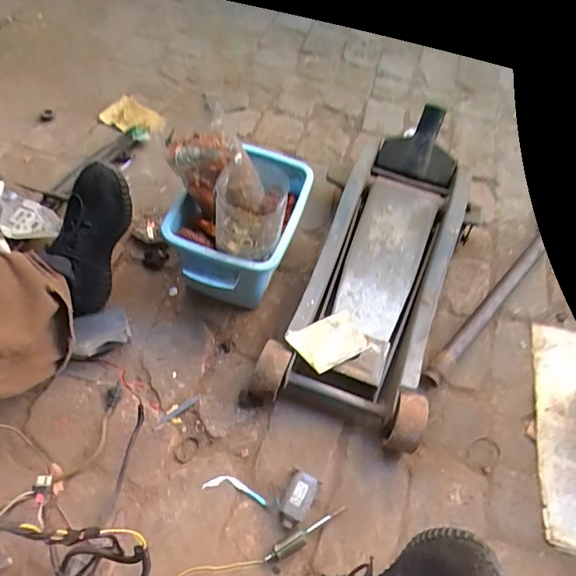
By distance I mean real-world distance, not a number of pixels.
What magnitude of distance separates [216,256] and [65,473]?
381mm

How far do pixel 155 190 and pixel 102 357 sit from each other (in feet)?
1.16

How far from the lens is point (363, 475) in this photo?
66.0cm

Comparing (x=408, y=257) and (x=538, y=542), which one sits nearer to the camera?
(x=538, y=542)

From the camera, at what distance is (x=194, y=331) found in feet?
2.55

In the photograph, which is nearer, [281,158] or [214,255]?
[214,255]

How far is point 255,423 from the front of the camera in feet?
2.31

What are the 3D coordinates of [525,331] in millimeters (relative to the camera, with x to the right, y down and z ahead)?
(446, 82, 828)

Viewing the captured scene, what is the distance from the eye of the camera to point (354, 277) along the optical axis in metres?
0.77

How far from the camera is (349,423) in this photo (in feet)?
2.31

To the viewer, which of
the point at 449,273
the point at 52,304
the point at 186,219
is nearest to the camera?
the point at 52,304

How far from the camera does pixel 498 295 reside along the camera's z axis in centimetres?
82.1

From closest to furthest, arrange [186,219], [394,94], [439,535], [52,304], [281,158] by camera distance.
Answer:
1. [439,535]
2. [52,304]
3. [186,219]
4. [281,158]
5. [394,94]

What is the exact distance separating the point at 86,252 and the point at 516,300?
771mm

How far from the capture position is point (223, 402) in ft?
2.33

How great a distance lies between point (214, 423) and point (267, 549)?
0.630ft

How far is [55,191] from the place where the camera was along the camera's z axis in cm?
83.5

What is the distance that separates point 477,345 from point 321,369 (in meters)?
0.32

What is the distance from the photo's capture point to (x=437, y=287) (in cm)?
74.6

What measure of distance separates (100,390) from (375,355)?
0.44 meters

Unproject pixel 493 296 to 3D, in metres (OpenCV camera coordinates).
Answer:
(0.384, 0.017, 0.823)

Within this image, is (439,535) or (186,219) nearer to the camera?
(439,535)

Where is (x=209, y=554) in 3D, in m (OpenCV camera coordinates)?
(-0.105, 0.359, 0.595)
